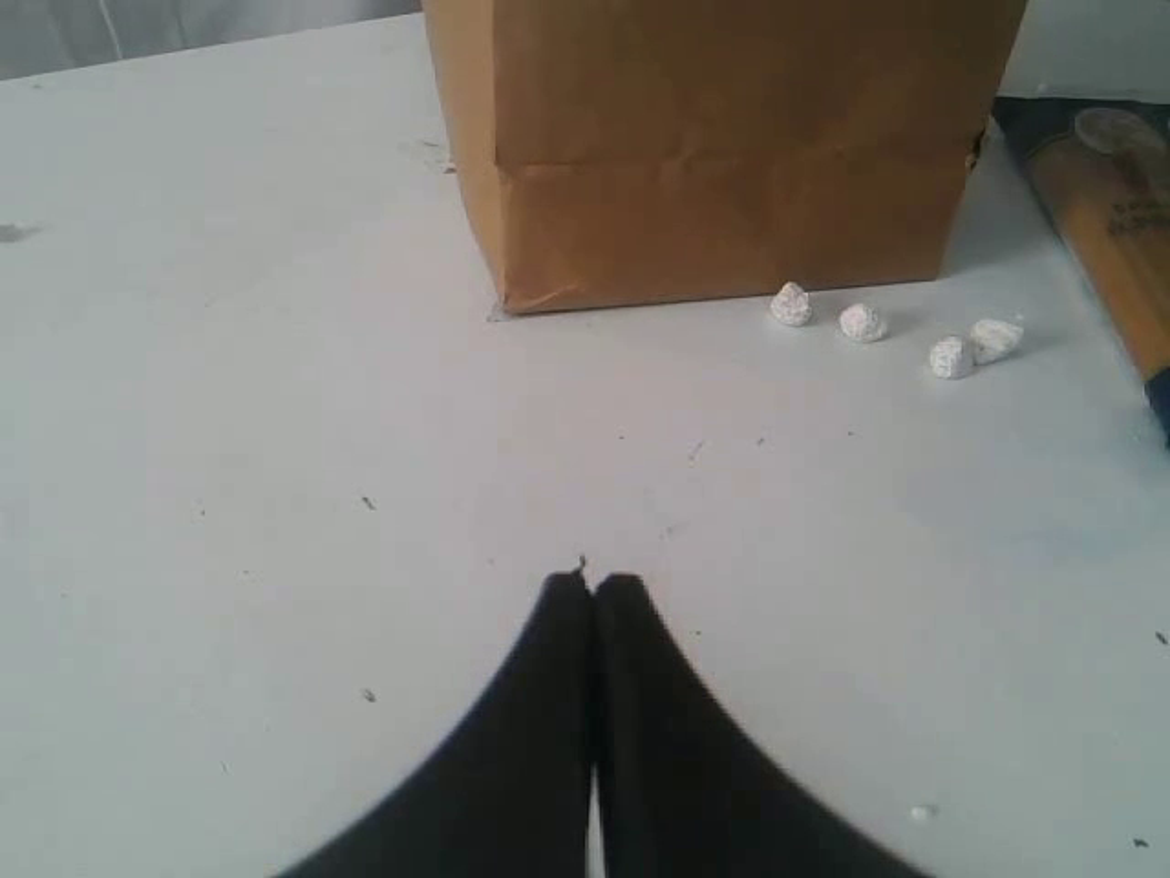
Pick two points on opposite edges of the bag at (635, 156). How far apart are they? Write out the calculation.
True size ≈ 23.2 cm
Edges: (454, 156), (969, 156)
Apparent size = 969 - 454 = 515 px
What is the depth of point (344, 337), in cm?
40.2
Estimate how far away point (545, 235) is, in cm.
37.9
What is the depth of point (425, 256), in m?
0.453
